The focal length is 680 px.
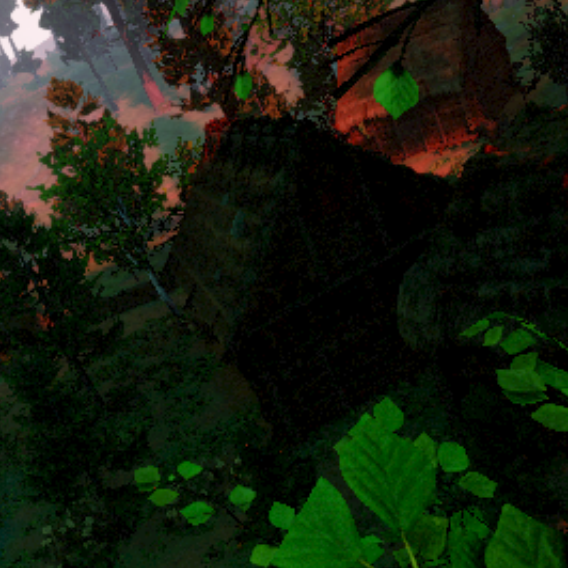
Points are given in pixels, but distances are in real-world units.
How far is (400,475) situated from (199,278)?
72.2 feet

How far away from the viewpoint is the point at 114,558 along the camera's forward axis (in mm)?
18740

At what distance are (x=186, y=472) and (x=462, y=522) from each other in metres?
1.87

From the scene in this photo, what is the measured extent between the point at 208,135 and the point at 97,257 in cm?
870

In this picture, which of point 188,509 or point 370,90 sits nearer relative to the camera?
point 188,509

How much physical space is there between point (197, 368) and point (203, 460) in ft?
26.6

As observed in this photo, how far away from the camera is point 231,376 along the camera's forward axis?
83.9 ft

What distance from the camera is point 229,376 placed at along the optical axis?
25663mm

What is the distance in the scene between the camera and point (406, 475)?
4.97 feet

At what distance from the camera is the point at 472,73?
132 ft

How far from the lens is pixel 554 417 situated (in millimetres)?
2606

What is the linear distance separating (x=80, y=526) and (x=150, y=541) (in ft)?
8.94

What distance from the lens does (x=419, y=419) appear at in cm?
1856

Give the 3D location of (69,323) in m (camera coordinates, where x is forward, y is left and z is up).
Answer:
(23.62, 7.58, -1.45)

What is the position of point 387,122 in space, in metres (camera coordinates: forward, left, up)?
(42.45, -6.19, 9.67)

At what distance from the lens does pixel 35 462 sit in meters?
17.7

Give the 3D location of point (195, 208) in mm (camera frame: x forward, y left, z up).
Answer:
(27931, 3680, 3013)

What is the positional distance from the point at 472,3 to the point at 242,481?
109 feet

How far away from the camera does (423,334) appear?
15.3 metres
